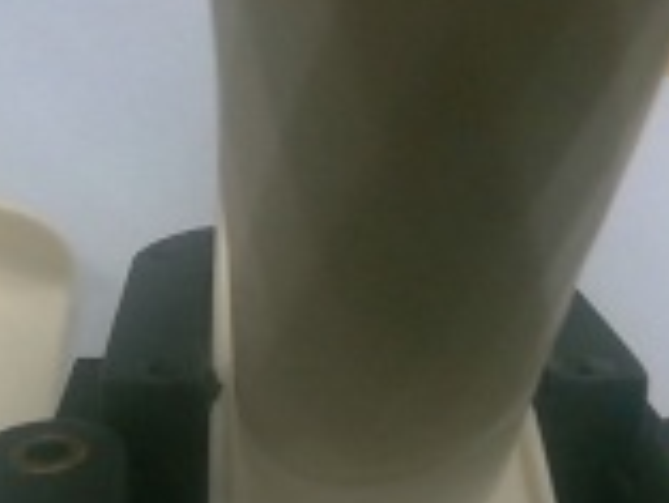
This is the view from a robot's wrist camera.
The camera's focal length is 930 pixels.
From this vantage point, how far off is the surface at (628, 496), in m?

0.080 m

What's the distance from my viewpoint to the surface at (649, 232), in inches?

9.7 in

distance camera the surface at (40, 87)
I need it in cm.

21.0 cm

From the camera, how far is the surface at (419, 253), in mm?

61 mm

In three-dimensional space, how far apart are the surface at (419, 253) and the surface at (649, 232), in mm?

201 mm

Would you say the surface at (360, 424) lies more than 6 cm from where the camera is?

yes

